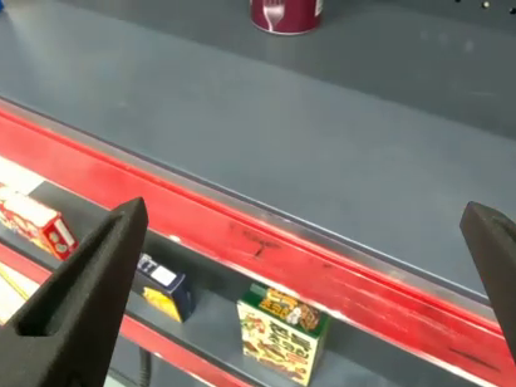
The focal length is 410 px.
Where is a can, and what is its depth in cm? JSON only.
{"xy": [289, 18], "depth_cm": 35.0}
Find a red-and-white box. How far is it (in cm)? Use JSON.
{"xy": [30, 218], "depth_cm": 63.7}
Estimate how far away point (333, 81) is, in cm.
32.9
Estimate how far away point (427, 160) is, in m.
0.280
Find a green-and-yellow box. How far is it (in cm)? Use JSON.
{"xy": [284, 326], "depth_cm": 47.9}
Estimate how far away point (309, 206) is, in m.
0.253
